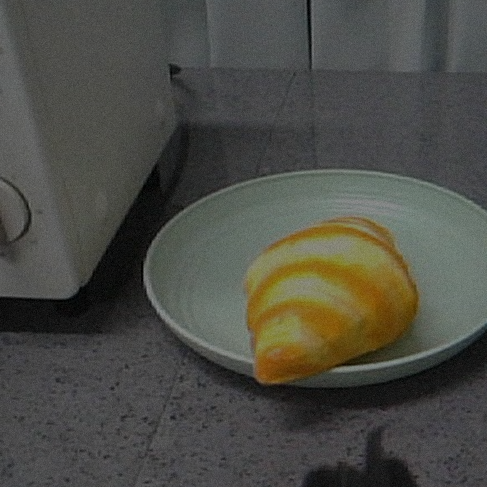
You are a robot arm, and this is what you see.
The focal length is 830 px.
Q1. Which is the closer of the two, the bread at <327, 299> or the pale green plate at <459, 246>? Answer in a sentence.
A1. Comparing how far the bread at <327, 299> and the pale green plate at <459, 246> are from the camera, the nearer is the bread.

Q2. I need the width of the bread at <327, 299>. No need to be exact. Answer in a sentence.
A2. Side to side, the width of the bread at <327, 299> is about 8 centimetres.

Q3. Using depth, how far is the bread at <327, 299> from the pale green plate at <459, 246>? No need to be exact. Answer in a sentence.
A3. A string stretched from the bread at <327, 299> to the pale green plate at <459, 246> would measure 14 centimetres.

